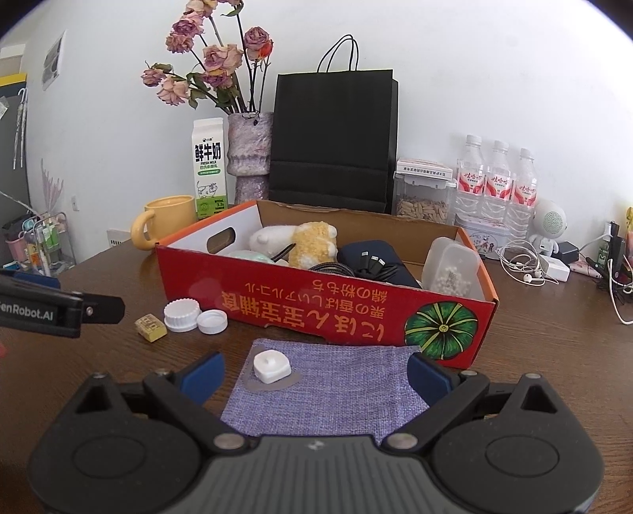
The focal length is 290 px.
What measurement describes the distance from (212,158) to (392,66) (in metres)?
0.454

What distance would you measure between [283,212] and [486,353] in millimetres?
356

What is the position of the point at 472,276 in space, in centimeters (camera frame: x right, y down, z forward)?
(15.1, -0.9, 26.0)

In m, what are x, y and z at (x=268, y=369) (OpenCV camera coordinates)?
(-0.037, 0.063, 0.213)

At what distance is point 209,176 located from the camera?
1.957ft

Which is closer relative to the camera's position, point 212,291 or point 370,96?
point 212,291

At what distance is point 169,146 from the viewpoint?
0.801 meters

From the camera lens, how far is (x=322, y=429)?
17.6 centimetres

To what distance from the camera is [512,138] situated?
0.468 meters

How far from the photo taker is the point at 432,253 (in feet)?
1.033

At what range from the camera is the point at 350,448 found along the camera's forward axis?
53 millimetres

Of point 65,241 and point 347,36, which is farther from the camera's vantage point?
point 65,241

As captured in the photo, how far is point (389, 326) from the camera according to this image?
0.757ft

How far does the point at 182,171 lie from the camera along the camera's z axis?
820mm

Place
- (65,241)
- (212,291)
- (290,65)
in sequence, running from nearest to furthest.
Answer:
1. (212,291)
2. (290,65)
3. (65,241)

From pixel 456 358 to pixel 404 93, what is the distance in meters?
0.569

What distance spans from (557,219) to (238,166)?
0.699 metres

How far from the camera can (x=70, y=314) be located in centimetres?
9.6

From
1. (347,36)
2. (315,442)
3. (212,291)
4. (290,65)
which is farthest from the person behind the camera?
(290,65)

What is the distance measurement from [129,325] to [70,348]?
0.251ft

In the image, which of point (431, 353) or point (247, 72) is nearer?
point (431, 353)

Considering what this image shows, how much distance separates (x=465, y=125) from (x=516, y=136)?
11.9cm

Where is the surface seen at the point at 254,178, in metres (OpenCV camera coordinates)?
(-0.143, -0.243, 0.627)
